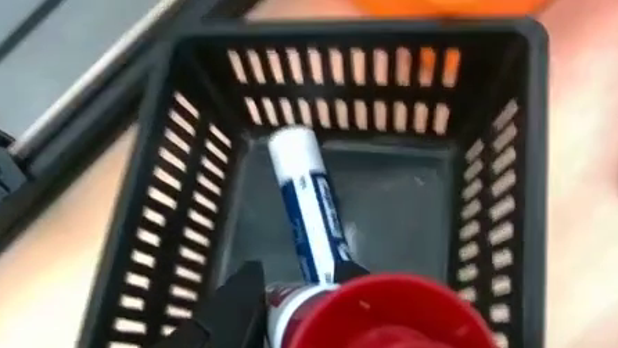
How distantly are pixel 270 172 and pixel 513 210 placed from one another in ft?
0.30

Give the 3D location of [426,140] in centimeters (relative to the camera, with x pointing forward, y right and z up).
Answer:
(17.1, 4.2, 1.2)

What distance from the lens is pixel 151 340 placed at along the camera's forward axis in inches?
5.34

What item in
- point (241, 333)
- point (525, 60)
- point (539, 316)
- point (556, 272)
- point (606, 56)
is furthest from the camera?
point (606, 56)

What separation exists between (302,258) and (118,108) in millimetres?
107

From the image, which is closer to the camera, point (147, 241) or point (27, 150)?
point (147, 241)

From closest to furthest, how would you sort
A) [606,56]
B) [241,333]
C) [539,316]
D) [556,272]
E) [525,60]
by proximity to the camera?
[241,333], [539,316], [525,60], [556,272], [606,56]

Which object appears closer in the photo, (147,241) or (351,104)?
(147,241)

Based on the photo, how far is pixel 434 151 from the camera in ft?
0.56

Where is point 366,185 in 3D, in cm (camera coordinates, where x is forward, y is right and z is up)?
(17.2, 2.1, -0.4)

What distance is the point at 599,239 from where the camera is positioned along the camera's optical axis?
0.507ft

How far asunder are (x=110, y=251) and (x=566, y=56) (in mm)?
176

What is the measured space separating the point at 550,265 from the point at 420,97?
7.0cm

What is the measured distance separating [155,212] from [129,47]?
0.10 m

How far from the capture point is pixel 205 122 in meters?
0.16

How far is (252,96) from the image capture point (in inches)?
6.41

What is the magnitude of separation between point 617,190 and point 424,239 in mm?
64

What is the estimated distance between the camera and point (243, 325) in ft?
0.23

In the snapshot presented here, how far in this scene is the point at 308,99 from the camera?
160 mm

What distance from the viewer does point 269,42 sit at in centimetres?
14.4

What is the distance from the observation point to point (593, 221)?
157 mm

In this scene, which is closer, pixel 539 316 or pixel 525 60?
pixel 539 316

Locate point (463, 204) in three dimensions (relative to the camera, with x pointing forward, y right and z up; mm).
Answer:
(157, 51, -11)
